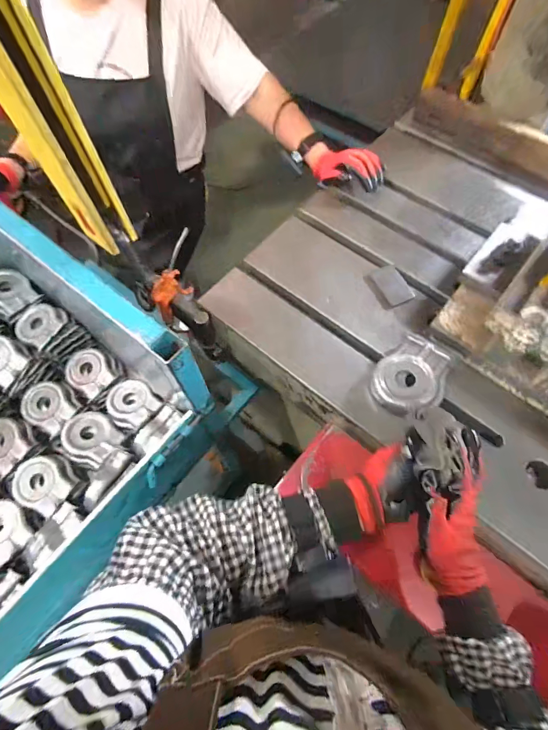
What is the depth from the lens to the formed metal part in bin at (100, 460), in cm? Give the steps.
Edge pixels: (78, 413), (108, 489)
Real span across the line of sight ≈ 17.2 cm
Span in the image = √((108 - 78)² + (489 - 413)²) = 82 px
Focal length ≈ 360 px
Depth = focal length × real span / span in the image = 360 × 17.2 / 82 = 75.5 cm
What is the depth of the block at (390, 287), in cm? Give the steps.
Edge pixels: (381, 267), (401, 305)
Real span across the line of sight ≈ 8.3 cm
Span in the image = √((401 - 381)² + (305 - 267)²) = 43 px
Depth = focal length × real span / span in the image = 360 × 8.3 / 43 = 69.5 cm
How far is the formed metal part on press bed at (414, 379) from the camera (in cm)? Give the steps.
Edge pixels: (433, 343), (389, 411)
Real span across the line of sight ≈ 13.2 cm
Span in the image = √((433 - 389)² + (411 - 343)²) = 81 px
Depth = focal length × real span / span in the image = 360 × 13.2 / 81 = 58.7 cm
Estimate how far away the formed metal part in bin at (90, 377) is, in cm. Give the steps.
Edge pixels: (71, 356), (106, 388)
Real span across the line of sight ≈ 11.2 cm
Span in the image = √((106 - 71)² + (388 - 356)²) = 47 px
Depth = focal length × real span / span in the image = 360 × 11.2 / 47 = 85.8 cm
